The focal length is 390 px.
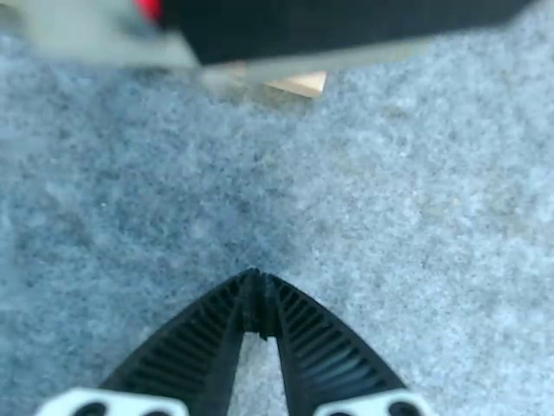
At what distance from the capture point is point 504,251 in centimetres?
13.7

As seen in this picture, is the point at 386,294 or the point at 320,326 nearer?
the point at 320,326

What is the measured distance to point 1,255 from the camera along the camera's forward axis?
0.385 ft

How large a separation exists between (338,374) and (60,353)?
0.088m

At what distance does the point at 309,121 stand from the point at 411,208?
0.149 feet

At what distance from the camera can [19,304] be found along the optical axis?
0.118 metres

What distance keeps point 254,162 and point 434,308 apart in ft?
0.259

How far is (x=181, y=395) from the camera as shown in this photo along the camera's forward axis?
78mm

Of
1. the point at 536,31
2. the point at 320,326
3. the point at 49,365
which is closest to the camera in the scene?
the point at 320,326

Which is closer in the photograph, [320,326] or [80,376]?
[320,326]

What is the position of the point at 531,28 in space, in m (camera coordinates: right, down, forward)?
(0.088, -0.065, 0.140)

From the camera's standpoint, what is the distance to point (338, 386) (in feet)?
0.264

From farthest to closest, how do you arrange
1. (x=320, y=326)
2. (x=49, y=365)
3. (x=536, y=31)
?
(x=536, y=31), (x=49, y=365), (x=320, y=326)

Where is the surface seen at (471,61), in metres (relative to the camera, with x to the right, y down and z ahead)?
(0.064, -0.051, 0.136)

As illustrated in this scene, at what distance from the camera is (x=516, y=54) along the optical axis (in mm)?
139

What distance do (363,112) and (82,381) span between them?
0.405 feet

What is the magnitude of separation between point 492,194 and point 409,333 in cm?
5.6

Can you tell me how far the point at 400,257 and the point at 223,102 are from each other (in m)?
0.078

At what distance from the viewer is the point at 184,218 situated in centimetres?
12.4

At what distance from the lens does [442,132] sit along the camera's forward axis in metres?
0.134

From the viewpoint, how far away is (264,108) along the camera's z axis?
0.419 feet

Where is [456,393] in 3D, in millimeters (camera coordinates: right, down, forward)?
(58, 63, 134)

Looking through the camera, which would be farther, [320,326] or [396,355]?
[396,355]
